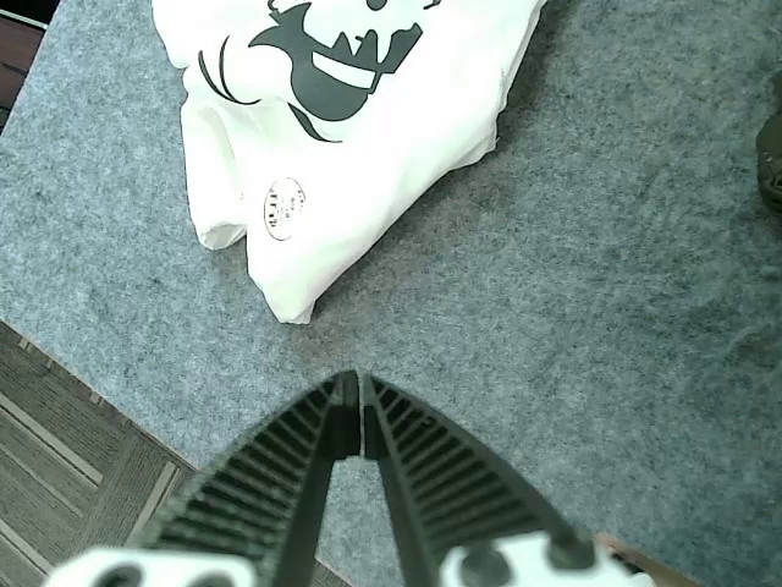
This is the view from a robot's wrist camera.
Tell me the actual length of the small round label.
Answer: 25 mm
